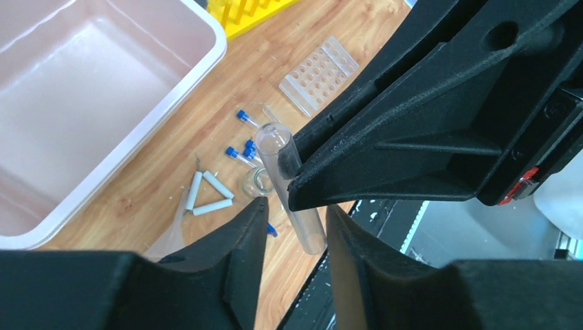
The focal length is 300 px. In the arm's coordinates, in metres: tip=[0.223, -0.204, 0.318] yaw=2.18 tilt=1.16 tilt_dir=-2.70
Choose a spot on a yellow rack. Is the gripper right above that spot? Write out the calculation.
Yellow rack: at (239, 14)
Going straight down, the gripper lands at: (295, 205)
Gap right in the image ≈ -0.003 m
Gap up in the image ≈ 0.338 m
Image right, in the arm's axes = (cos(yaw), sin(yaw)) = (cos(2.18), sin(2.18)) = (-0.572, 0.820)
Image up, in the arm's axes = (-sin(yaw), cos(yaw)) = (-0.820, -0.572)
Move = gap right * image right + gap up * image up = -0.003 * (-0.572, 0.820) + 0.338 * (-0.820, -0.572) = (-0.275, -0.196) m
Goal = tip + move = (0.223, -0.204) + (-0.275, -0.196) = (-0.052, -0.400) m
Length of the move = sqrt((-0.275)^2 + (-0.196)^2) = 0.338 m
Lined up (within 0.02 m)? 0.338 >= 0.02, so no
